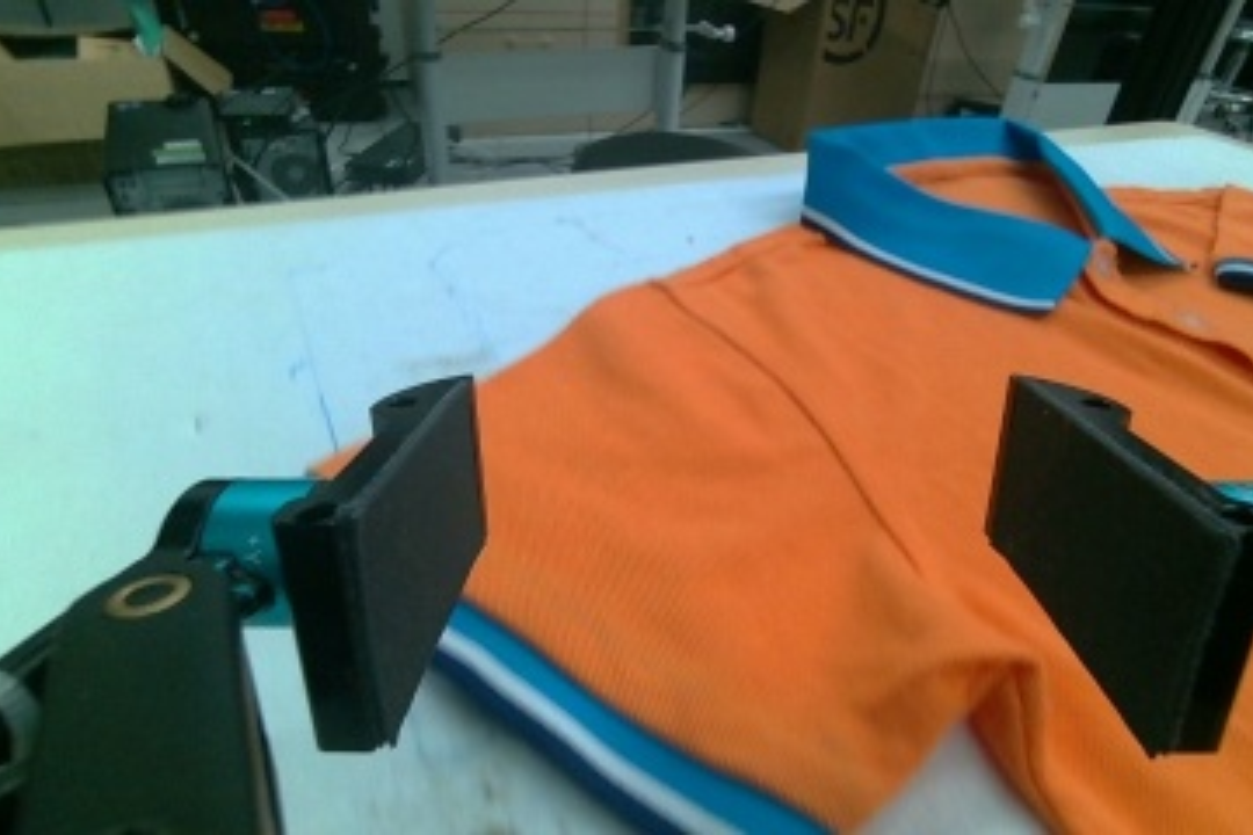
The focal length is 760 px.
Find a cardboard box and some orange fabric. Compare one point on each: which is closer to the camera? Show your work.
Cardboard box: pixel (844, 60), depth ~ 238.6 cm
Orange fabric: pixel (739, 440), depth ~ 22.1 cm
Depths: 22.1 < 238.6
Answer: orange fabric
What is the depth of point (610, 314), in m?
0.26
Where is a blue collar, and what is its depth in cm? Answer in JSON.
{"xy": [997, 255], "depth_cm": 31.7}
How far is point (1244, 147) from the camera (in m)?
0.57
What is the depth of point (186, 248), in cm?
29.0
